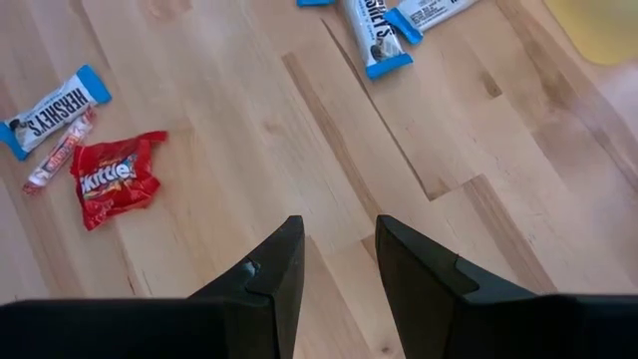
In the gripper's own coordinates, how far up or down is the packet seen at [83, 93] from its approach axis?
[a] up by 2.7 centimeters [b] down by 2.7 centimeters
a
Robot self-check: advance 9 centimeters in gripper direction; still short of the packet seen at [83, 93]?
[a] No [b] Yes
b
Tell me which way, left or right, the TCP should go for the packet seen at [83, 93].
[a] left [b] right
a
